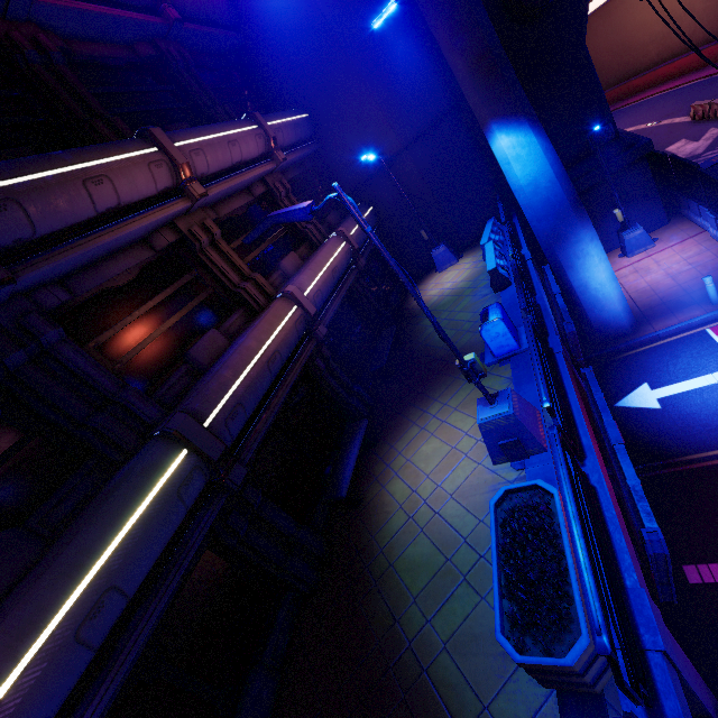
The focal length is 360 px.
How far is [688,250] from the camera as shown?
14141 millimetres

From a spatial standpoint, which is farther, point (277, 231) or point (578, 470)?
point (277, 231)

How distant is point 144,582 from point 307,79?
1792 cm

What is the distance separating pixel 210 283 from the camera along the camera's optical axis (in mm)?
9312

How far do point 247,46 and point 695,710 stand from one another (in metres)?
22.0

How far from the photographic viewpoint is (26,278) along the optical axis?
5539mm

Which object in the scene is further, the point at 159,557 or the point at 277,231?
the point at 277,231

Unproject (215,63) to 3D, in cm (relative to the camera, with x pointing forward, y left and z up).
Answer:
(1368, 545, 1126)

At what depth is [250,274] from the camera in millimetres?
10109

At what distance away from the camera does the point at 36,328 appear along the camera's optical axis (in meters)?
5.62

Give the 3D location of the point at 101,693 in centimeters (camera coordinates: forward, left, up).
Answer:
(439, 315, -410)

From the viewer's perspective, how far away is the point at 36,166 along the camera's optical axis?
594 cm

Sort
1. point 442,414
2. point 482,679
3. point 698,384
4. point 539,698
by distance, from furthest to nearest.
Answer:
point 698,384, point 442,414, point 482,679, point 539,698

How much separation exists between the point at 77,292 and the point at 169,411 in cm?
278

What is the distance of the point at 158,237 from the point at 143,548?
21.9 ft

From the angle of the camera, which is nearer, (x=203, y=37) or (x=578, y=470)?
(x=578, y=470)

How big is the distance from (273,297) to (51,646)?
7.77 metres

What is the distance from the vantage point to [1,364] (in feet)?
17.2

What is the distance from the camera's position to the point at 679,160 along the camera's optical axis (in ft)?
46.6

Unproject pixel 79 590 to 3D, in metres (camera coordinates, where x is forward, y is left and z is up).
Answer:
(4.39, 3.42, -2.83)

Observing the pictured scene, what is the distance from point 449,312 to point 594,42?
124 feet

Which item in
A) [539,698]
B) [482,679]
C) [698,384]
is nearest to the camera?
[539,698]

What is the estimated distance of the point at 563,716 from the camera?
159 inches
